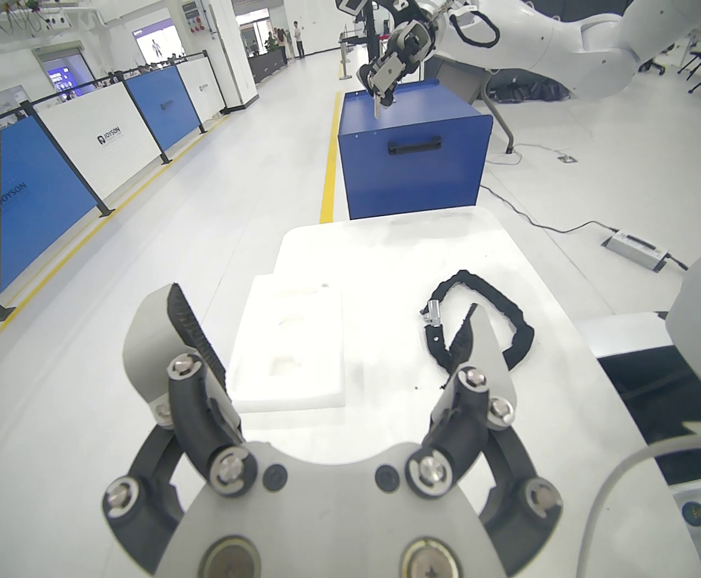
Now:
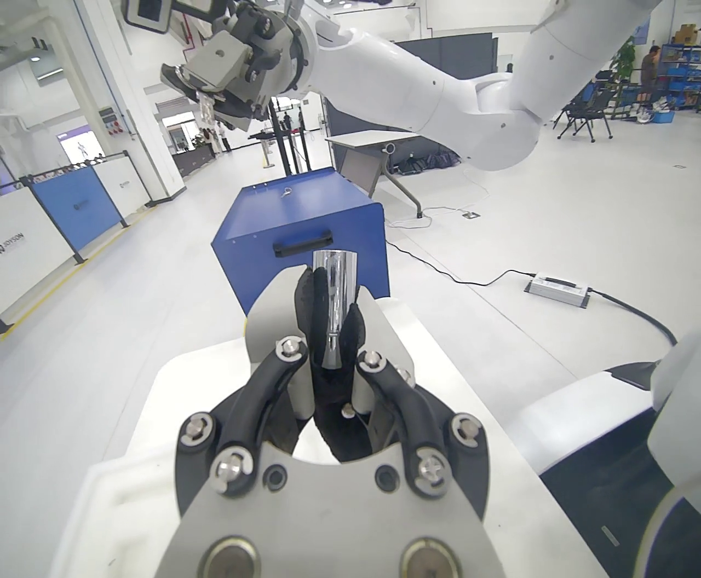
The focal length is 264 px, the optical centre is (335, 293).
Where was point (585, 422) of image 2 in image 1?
[621, 342]
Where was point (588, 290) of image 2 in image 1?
[666, 255]
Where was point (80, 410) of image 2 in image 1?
[183, 280]
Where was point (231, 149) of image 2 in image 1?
[304, 54]
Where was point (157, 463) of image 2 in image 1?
[302, 281]
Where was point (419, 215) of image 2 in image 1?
[509, 151]
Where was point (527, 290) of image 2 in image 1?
[604, 244]
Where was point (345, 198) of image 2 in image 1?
[455, 107]
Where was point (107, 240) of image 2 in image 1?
[187, 143]
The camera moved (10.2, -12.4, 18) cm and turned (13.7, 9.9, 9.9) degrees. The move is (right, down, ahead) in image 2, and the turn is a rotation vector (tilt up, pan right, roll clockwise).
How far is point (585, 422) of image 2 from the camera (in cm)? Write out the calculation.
Same point in image 1: (621, 342)
Lens distortion: too large to triangulate
Depth ≈ 55.9 cm
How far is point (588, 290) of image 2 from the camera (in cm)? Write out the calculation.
Same point in image 1: (666, 255)
Lens distortion: too large to triangulate
Depth ≈ 130.0 cm
